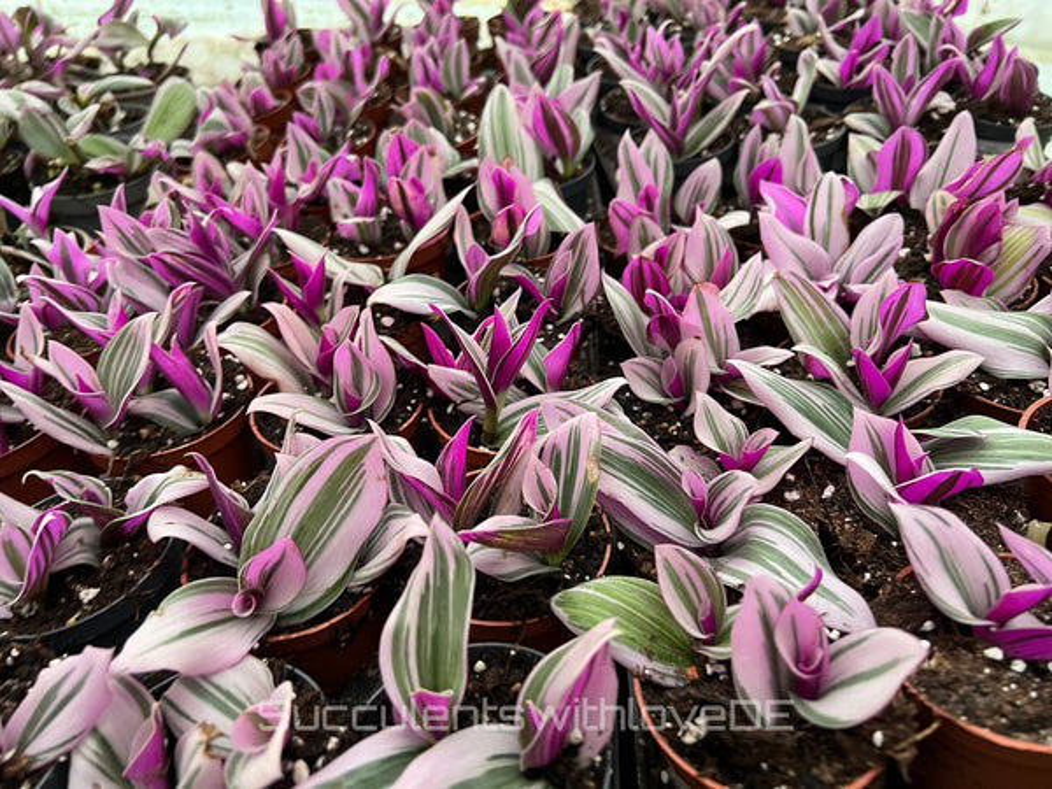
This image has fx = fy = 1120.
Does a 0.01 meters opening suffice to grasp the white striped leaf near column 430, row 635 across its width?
Nope
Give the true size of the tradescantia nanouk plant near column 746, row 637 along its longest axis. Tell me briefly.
I'd say 0.102 meters.
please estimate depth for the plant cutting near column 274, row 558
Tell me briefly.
The plant cutting near column 274, row 558 sits about 0.354 meters away.
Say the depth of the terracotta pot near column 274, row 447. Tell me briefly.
About 0.460 meters.
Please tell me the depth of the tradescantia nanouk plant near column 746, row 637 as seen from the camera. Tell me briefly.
About 0.320 meters from the camera.
